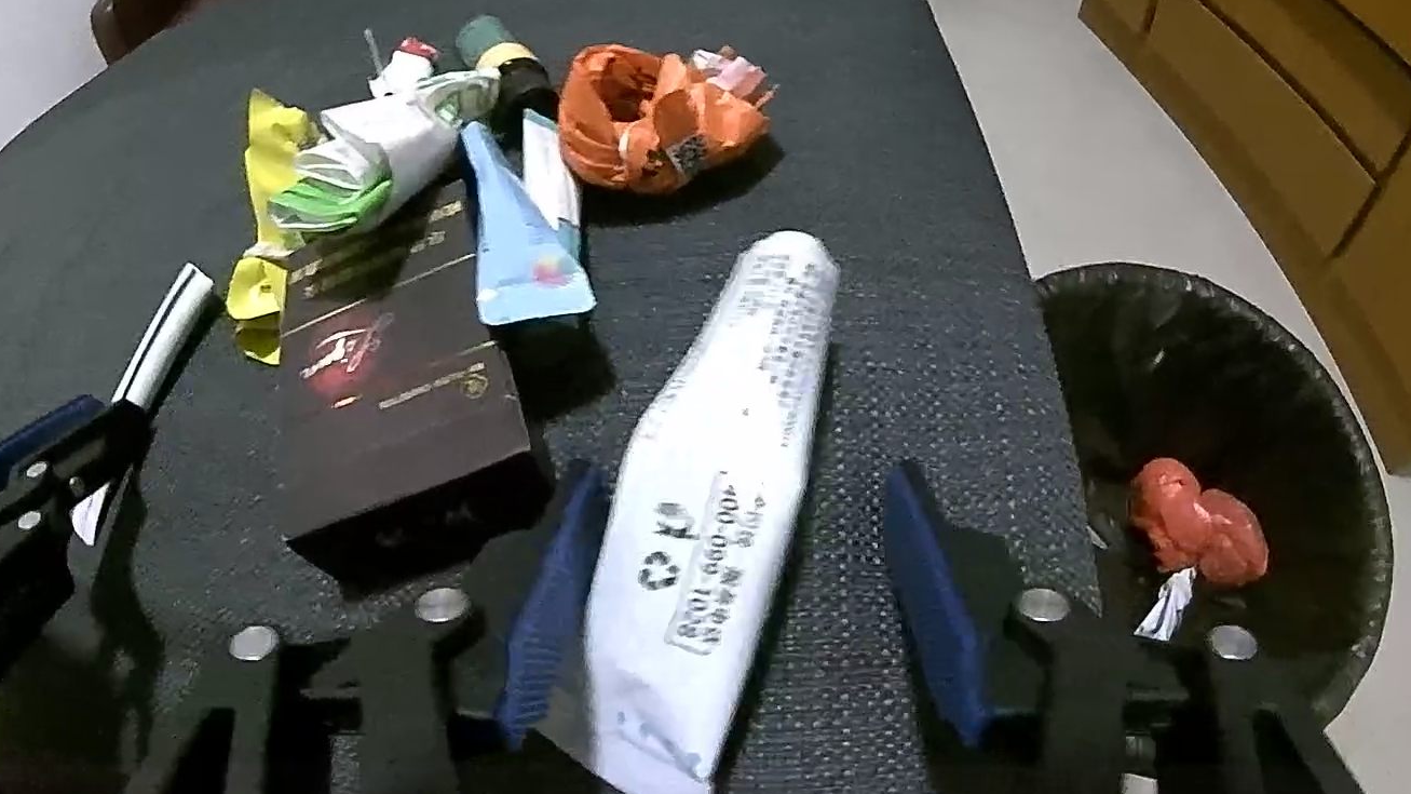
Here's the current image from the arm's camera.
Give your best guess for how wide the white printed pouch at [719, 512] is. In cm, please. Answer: about 2.6 centimetres
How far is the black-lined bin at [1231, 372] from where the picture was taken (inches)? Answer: about 10.7 inches
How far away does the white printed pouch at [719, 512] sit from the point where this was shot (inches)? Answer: about 3.4 inches
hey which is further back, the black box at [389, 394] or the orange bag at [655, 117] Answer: the orange bag
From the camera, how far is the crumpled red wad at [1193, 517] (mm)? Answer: about 271 millimetres
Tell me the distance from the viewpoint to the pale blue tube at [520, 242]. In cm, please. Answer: about 12.2 centimetres
